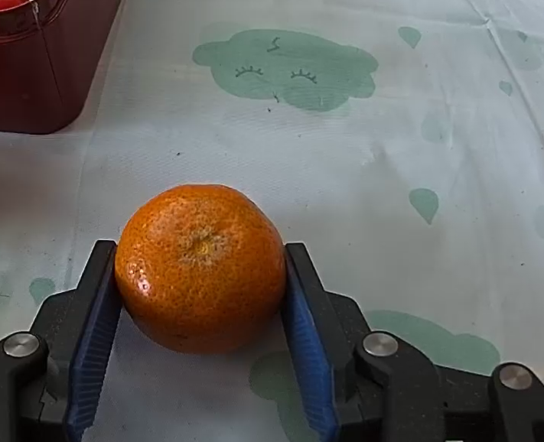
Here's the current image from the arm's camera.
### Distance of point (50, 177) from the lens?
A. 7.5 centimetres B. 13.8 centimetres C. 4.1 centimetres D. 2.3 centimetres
B

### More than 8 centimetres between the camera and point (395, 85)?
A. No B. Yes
B

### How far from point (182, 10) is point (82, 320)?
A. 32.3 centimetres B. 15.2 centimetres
B

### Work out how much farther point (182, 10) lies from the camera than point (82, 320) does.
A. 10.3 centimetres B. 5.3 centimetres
A

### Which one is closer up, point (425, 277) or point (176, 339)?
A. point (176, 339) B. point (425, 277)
A

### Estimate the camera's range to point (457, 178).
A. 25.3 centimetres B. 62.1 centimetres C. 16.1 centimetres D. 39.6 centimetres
C

